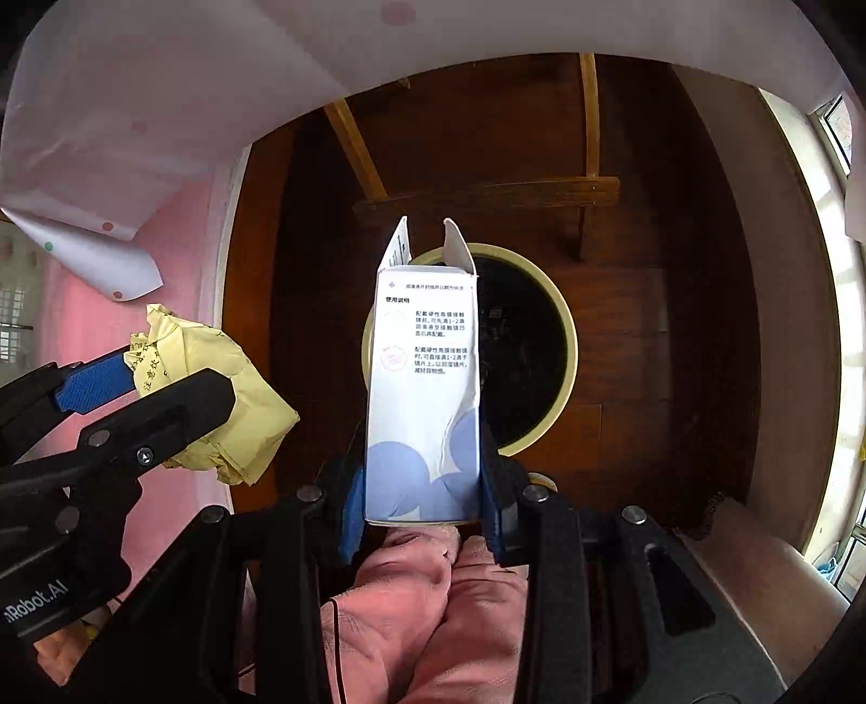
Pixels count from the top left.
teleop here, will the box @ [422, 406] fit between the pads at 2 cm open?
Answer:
nope
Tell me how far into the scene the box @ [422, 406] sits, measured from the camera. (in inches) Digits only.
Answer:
4
